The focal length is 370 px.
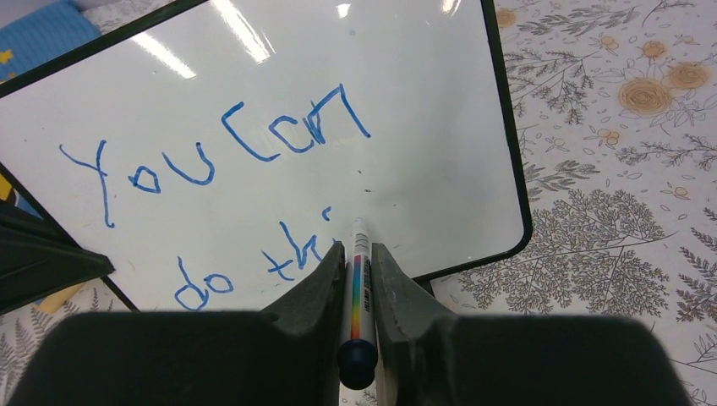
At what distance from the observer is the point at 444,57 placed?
0.192 metres

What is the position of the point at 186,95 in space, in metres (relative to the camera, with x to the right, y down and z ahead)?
(-0.097, -0.062, 0.201)

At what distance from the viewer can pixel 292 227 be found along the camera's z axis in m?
0.248

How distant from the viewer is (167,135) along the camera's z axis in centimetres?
21.3

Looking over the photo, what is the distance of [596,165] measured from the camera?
30.2cm

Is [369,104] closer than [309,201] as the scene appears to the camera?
Yes

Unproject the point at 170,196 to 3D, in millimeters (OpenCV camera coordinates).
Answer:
(-124, -7, 235)

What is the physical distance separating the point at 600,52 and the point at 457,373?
416 mm

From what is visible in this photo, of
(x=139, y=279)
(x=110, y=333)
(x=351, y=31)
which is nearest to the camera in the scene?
(x=110, y=333)

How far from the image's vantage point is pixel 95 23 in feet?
1.856

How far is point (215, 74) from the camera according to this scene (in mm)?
196

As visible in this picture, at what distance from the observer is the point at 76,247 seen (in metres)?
0.253

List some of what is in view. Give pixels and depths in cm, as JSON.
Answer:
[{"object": "white marker", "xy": [358, 279], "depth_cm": 12.1}]

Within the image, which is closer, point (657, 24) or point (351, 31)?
point (351, 31)

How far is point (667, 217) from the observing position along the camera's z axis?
0.897 ft

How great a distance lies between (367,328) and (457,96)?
0.154 meters

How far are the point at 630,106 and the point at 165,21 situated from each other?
36.0 centimetres

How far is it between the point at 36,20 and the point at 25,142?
0.515m
